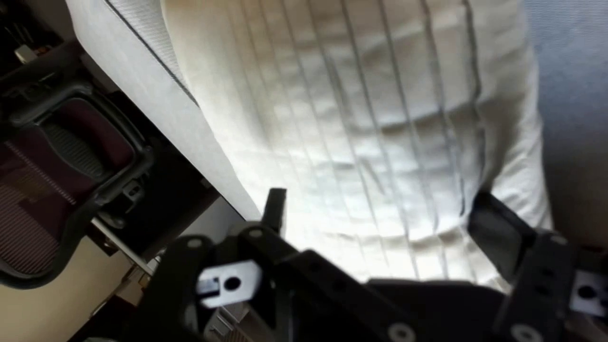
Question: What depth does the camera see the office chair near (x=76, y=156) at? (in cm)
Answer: 126.0

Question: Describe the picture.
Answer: A black gripper is at a cream pillow with dark stripes on a grey padded surface, with an office chair in the background at the left.

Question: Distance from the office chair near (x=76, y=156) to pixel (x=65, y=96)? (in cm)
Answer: 21.9

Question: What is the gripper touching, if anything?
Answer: It appears to be touching the cream striped pillow.

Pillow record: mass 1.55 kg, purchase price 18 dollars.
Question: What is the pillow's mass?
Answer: 1.55 kg

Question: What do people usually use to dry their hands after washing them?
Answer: A towel

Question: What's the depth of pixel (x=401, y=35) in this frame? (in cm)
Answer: 12.9

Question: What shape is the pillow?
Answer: It looks roughly rectangular, with soft, rounded edges.

